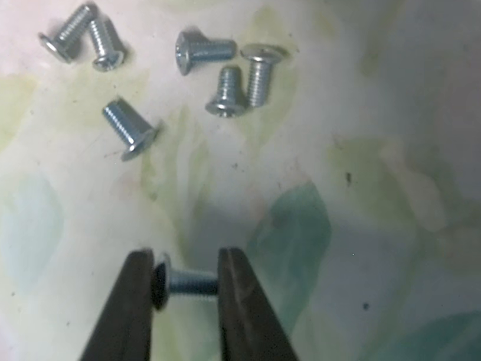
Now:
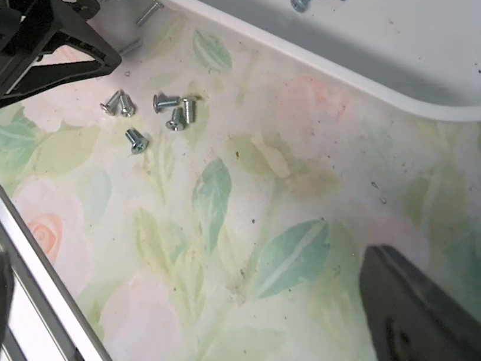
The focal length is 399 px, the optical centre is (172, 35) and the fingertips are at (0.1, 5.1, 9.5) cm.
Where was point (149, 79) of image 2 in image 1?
out of view
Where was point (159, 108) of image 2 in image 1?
[190, 64]
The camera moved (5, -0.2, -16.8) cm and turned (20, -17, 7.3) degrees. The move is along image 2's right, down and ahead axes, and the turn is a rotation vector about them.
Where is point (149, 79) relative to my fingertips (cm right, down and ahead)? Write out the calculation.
Same point in image 1: out of view, so can't triangulate
Estimated depth ≈ 28.1 cm
Right of the camera ≈ -1.6 cm
Down from the camera ≈ 2.9 cm
From the fingertips = (right, down, depth) - fingertips = (-1.6, 2.9, 28.1) - (0.1, 5.1, 9.5) = (-1.7, -2.2, 18.6) cm
Is that point where the fingertips would close? no
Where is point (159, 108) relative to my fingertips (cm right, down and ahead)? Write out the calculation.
Same point in image 1: (190, 64)
Lens distortion: small
Corrected for the turn = (190, 64) rotated by (-20, 17, -7.3) degrees = (337, 210)
Parallax in x = 337 - 159 = 178 px
Pixels from centre = 337 - 172 = 165 px
Depth = (focal length × move right - pixels from centre × move ahead) / parallax = (399 × 5 - 165 × (-16.8)) / 178 = (1995 - (-2772)) / 178 = 4767 / 178 = 26.8 cm
Right of the camera ≈ -0.9 cm
Down from the camera ≈ 4.6 cm
From the fingertips = (right, down, depth) - fingertips = (-0.9, 4.6, 26.8) - (0.1, 5.1, 9.5) = (-1.0, -0.5, 17.3) cm
Is that point where the fingertips would close? no
